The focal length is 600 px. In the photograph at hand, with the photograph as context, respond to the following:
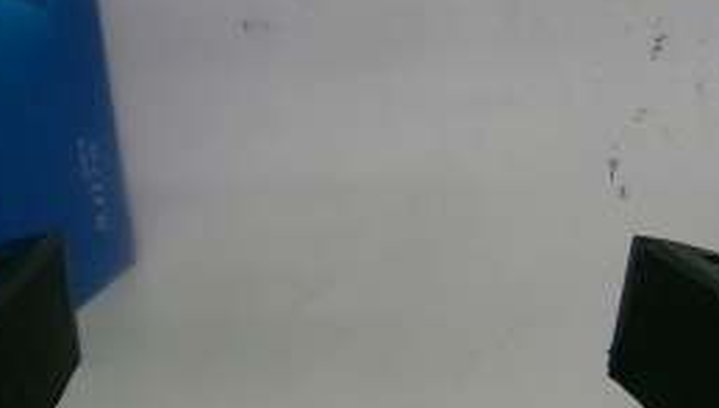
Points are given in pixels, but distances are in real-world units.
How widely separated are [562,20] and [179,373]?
0.198m

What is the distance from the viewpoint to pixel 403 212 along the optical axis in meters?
0.234

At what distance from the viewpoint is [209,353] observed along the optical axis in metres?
0.239

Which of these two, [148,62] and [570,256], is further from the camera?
[570,256]

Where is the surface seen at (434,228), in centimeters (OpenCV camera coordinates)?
(2.8, 1.0, 23.6)

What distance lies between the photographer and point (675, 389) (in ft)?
0.287

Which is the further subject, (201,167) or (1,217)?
(201,167)

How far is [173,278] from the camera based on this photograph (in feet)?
0.762

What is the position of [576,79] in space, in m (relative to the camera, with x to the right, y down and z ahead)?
(0.077, -0.045, 0.229)

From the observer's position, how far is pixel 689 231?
0.793ft

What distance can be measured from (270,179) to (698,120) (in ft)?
0.512

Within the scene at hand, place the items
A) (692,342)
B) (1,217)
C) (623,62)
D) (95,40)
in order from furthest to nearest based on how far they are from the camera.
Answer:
1. (623,62)
2. (95,40)
3. (1,217)
4. (692,342)

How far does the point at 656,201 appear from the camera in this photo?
0.239 metres

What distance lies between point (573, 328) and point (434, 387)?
0.192ft

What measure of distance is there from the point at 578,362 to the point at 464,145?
98mm

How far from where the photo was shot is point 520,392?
0.820 feet

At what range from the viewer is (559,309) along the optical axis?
0.801 ft

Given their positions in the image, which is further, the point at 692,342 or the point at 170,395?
the point at 170,395

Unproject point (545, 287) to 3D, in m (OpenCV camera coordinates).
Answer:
(0.071, 0.032, 0.242)

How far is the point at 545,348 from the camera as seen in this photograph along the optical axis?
0.810ft

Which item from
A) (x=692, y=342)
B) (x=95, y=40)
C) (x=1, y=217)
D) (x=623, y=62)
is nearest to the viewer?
(x=692, y=342)

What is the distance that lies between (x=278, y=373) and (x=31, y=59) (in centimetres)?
15.0

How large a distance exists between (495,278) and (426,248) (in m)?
0.030
